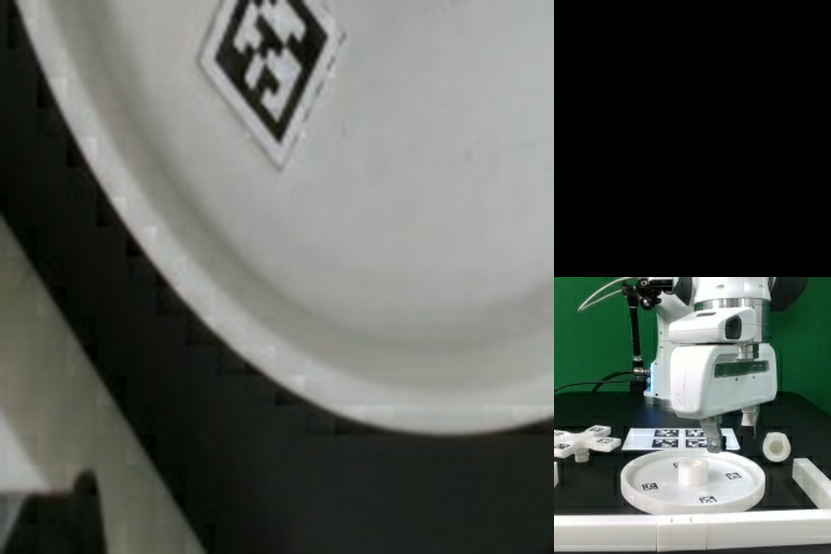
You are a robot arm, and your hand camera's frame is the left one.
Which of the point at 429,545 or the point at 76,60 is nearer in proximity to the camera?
the point at 76,60

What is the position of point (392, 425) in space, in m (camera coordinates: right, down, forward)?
(0.029, 0.021, 0.148)

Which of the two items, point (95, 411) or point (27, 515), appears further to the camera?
point (95, 411)

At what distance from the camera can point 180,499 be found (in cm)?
17.8

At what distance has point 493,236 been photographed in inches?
5.65

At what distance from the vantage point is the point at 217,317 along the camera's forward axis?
14.2cm

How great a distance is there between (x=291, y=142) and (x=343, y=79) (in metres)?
0.016

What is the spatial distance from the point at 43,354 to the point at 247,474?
2.30 inches

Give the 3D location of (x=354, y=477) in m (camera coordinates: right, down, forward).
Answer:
(0.022, 0.032, 0.168)

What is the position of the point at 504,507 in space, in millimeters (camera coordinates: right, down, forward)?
(64, 36, 164)

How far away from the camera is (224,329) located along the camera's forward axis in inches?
5.62

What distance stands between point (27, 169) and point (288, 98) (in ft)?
0.235

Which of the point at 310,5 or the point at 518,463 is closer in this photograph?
the point at 310,5

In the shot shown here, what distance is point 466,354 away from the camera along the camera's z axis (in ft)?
0.501

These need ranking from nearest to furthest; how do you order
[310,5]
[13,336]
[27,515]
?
[27,515] → [310,5] → [13,336]

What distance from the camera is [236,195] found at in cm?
15.0

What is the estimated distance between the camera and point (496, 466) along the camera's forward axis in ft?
0.528

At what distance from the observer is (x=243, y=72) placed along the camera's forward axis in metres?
0.141

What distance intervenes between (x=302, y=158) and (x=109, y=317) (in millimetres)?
61

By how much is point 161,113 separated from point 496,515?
11.0 centimetres

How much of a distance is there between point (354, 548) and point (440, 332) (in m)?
0.047

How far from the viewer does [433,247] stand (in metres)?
0.146

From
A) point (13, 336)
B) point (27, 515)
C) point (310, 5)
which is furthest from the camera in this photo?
point (13, 336)
